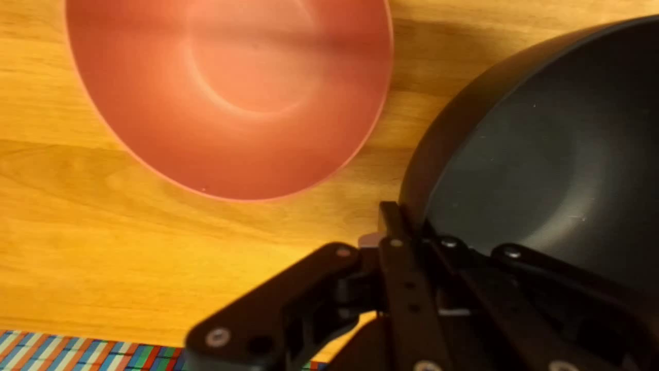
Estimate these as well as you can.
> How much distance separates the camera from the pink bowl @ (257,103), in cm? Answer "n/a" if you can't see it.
27.5 cm
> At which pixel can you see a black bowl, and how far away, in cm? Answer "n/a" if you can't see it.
(530,153), 18.9 cm
